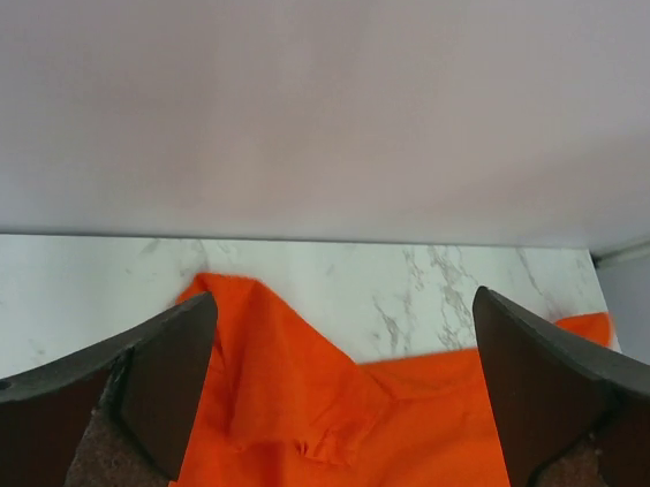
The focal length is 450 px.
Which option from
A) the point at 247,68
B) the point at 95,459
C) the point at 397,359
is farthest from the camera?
the point at 397,359

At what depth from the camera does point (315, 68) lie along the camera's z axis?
0.565ft

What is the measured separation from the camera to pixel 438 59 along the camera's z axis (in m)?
0.177

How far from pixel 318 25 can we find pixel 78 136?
0.113 m

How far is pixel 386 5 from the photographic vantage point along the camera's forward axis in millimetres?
146

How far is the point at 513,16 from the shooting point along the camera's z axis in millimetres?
159

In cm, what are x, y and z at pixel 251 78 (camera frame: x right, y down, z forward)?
(-2.8, -6.3, 17.3)

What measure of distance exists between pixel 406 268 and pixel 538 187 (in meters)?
0.148

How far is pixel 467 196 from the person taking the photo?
0.349 metres

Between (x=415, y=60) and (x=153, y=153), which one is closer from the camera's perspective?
(x=415, y=60)

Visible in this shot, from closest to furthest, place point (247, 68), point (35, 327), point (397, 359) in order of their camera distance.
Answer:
point (247, 68) → point (35, 327) → point (397, 359)

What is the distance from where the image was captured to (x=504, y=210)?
0.402 metres

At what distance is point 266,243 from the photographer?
0.370 meters

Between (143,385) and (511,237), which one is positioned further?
(511,237)

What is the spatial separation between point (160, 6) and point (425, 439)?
37.7cm

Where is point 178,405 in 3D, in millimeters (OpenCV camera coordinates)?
(-38, 42, 118)

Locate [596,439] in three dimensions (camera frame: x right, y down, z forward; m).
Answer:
(0.046, 0.034, 0.074)

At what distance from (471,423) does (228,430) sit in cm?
24.8

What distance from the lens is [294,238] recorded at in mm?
382

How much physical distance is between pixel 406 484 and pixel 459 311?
0.598ft

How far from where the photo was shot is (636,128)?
0.892ft

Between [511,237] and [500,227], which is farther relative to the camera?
[511,237]

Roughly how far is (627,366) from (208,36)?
14.7cm
